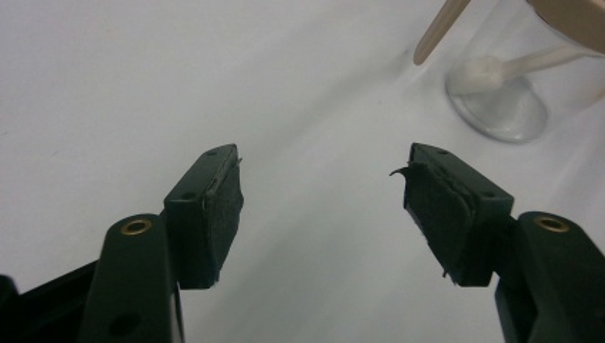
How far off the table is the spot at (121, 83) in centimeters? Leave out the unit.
0.0

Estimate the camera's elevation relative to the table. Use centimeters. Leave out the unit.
16.6

